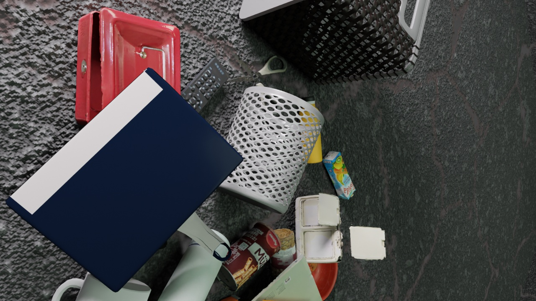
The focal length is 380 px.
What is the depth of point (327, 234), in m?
0.721
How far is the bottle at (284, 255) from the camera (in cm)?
80.3
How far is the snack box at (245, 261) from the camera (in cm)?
72.5
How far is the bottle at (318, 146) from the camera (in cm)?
84.8
